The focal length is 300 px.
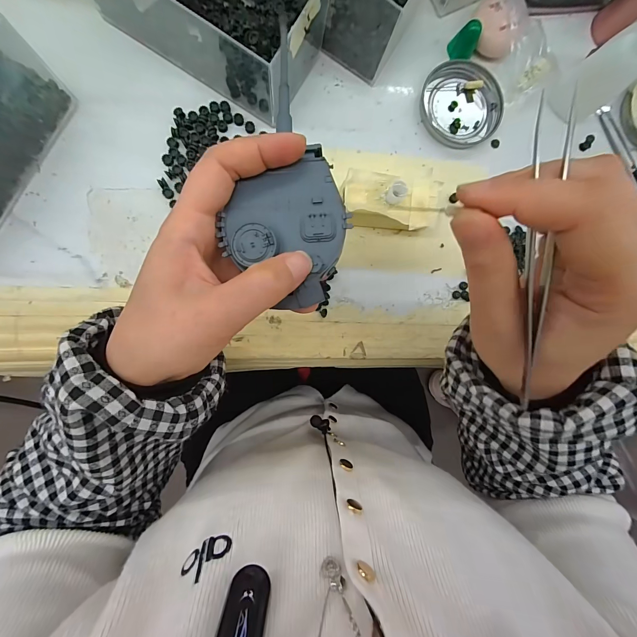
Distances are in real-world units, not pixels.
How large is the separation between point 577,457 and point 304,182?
236 millimetres

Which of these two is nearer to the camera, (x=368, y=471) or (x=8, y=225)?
(x=368, y=471)

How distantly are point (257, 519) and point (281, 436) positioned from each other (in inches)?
4.25

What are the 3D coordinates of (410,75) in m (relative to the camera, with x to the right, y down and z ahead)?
(0.089, -0.235, 0.290)

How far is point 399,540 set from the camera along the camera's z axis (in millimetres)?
178

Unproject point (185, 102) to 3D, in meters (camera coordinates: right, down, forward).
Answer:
(-0.116, -0.189, 0.263)

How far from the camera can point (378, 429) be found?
345 millimetres

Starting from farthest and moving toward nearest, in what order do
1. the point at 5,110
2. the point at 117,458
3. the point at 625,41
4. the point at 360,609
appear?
1. the point at 625,41
2. the point at 5,110
3. the point at 117,458
4. the point at 360,609

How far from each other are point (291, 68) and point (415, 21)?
0.130m

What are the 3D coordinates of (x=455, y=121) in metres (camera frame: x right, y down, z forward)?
(0.132, -0.190, 0.290)

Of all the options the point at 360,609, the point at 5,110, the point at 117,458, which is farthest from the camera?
the point at 5,110

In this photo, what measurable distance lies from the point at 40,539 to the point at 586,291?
1.099 ft

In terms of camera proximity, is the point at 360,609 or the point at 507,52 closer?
the point at 360,609

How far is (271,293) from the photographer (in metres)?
0.136

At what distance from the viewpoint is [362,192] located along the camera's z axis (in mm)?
249

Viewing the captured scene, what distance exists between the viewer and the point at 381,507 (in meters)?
0.196

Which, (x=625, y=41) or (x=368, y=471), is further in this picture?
(x=625, y=41)

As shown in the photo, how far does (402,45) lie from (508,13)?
91 millimetres

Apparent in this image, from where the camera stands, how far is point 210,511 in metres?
0.187

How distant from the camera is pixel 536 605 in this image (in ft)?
0.523

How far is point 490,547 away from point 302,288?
0.194 meters

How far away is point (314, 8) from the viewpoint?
214 millimetres

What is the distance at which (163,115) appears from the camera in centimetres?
25.8
